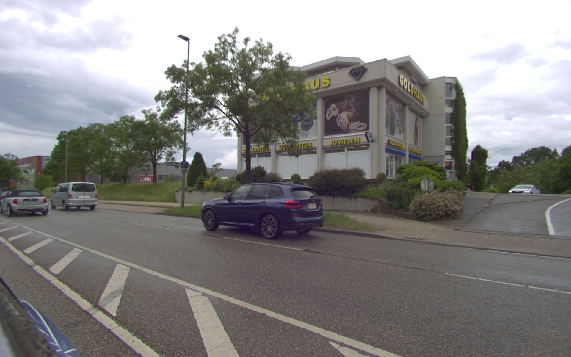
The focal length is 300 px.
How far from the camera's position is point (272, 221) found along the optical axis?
28.1ft

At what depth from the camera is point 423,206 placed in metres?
12.6

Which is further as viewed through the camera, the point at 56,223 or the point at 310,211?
the point at 56,223

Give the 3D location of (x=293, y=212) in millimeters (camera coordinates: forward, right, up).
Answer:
(8054, 352, -936)

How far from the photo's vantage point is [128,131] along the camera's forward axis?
35.9m

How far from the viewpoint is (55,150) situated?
54.6 metres

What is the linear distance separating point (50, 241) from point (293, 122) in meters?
9.98

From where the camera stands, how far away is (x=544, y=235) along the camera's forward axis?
839cm

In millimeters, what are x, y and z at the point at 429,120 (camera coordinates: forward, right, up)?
(32226, 16112, 5982)

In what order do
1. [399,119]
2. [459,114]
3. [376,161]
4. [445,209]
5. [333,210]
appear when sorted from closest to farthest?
1. [333,210]
2. [445,209]
3. [376,161]
4. [399,119]
5. [459,114]

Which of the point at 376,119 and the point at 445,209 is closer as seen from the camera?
the point at 445,209

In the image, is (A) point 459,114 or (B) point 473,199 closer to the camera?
(B) point 473,199

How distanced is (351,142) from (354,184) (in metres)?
7.04

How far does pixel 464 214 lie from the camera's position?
482 inches

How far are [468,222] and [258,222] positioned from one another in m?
7.79

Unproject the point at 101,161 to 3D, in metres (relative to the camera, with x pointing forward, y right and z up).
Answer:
(53.18, -32.12, 2.82)

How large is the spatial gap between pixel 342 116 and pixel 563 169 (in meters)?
67.1

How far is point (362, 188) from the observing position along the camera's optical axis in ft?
61.3

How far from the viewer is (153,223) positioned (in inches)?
503

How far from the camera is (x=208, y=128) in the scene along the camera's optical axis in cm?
1607

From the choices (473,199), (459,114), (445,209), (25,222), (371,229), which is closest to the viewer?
(371,229)

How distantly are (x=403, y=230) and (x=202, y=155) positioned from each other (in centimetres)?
2565

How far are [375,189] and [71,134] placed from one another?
61.4 meters
